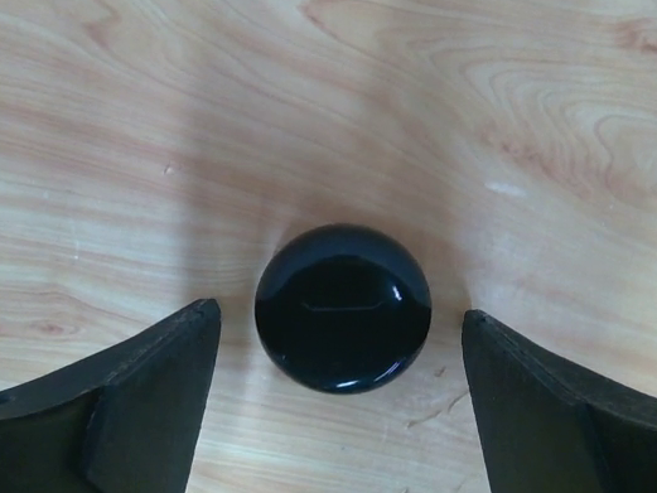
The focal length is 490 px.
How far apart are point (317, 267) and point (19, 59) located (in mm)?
101

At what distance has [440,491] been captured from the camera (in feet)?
0.548

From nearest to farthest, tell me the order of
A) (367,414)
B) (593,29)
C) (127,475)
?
(127,475)
(593,29)
(367,414)

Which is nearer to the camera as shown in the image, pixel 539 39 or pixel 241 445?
pixel 539 39

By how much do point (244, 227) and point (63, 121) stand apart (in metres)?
0.059

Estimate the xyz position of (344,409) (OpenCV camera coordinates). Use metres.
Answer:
(0.005, 0.053, 0.161)

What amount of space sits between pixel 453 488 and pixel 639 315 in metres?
0.084

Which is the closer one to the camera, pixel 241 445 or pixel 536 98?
pixel 536 98

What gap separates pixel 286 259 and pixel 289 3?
0.069 m

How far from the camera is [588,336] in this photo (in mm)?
152

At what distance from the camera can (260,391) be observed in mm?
160

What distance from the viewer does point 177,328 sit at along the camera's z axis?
0.391 feet

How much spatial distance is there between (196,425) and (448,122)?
10.8cm

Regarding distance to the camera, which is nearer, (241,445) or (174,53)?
(174,53)

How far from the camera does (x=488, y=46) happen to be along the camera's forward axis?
5.26 inches

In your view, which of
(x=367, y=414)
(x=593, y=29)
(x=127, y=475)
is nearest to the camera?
(x=127, y=475)

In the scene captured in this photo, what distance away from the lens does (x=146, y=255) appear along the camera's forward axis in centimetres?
15.0

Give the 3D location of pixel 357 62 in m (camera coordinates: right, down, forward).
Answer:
(0.008, -0.050, 0.136)

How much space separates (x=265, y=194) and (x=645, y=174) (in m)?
0.111

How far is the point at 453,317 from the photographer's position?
0.499ft

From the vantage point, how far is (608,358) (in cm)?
15.4

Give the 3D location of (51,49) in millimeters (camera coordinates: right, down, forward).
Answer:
(-77, -54, 137)

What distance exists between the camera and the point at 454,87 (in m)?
0.136
